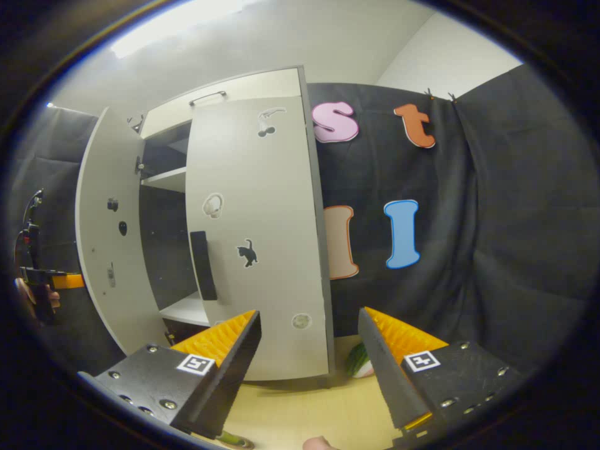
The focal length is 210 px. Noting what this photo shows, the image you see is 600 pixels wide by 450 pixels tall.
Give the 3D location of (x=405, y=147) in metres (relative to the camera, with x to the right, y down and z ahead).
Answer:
(0.454, -0.390, 0.728)

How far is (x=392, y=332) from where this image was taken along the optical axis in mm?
100

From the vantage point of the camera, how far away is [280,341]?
1.240 feet

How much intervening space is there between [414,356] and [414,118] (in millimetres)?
1044

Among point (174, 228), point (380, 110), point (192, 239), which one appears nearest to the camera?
point (192, 239)

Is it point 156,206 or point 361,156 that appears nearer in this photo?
point 156,206

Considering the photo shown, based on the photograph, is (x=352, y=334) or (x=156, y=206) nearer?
(x=156, y=206)

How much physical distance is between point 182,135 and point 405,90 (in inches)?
41.22

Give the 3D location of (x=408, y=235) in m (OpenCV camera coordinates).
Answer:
(0.450, 0.047, 0.746)

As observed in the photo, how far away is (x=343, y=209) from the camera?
29.57 inches

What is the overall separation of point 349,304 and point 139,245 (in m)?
0.813

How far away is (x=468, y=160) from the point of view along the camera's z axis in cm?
66.4

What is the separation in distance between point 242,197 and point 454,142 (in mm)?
997

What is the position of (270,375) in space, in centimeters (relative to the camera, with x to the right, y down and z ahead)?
(-8.5, 45.2, 38.4)

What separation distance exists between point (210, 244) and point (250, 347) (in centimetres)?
31.2

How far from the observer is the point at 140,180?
1.495ft

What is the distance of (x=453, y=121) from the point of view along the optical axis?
67.1 cm

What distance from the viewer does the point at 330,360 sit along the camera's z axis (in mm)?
380

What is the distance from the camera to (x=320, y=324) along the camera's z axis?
14.66 inches

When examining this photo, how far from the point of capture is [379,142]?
2.411ft

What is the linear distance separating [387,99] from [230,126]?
0.804 meters

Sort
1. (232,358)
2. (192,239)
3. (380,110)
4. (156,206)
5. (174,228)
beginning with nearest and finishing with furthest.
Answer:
(232,358), (192,239), (156,206), (174,228), (380,110)

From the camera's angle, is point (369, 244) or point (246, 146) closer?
point (246, 146)
